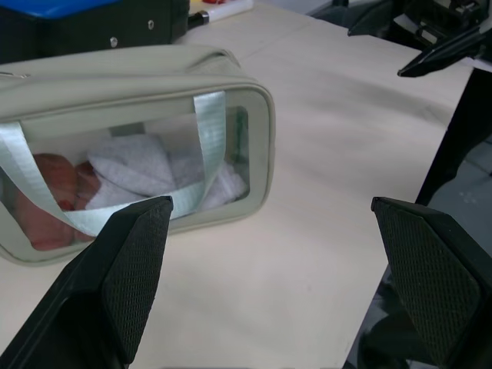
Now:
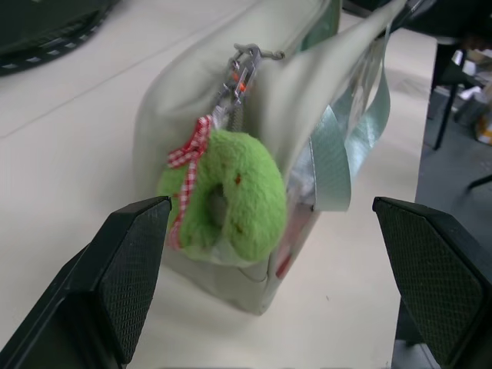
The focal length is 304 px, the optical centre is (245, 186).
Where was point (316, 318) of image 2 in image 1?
[293, 300]
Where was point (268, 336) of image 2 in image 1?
[253, 306]
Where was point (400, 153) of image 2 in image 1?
[403, 175]
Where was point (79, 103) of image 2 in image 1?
hidden
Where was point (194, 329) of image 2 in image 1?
[198, 293]
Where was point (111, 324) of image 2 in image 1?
on the gripper
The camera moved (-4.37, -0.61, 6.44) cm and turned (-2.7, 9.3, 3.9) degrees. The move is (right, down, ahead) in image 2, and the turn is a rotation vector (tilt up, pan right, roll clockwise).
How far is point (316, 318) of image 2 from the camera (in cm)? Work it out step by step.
In image 1: (293, 300)
Lens distortion: small
Corrected for the turn = (293, 300) rotated by (2.7, -9.3, -3.9) degrees = (250, 281)
Disparity in x = 250 - 316 = -66 px
Pixels from centre = 250 - 245 = 5 px
Depth = (focal length * move right - pixels from centre * move ahead) / disparity = (304 * (-4.37) - 5 * 6.44) / (-66) = (-1328.48 - 32.2) / (-66) = -1360.68 / (-66) = 20.6 cm
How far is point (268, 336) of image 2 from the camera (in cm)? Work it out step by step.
In image 1: (253, 306)
Lens distortion: small
Corrected for the turn = (253, 306) rotated by (2.7, -9.3, -3.9) degrees = (211, 291)
Disparity in x = 211 - 268 = -57 px
Pixels from centre = 211 - 245 = -34 px
Depth = (focal length * move right - pixels from centre * move ahead) / disparity = (304 * (-4.37) - (-34) * 6.44) / (-57) = (-1328.48 - (-218.96)) / (-57) = -1109.52 / (-57) = 19.5 cm
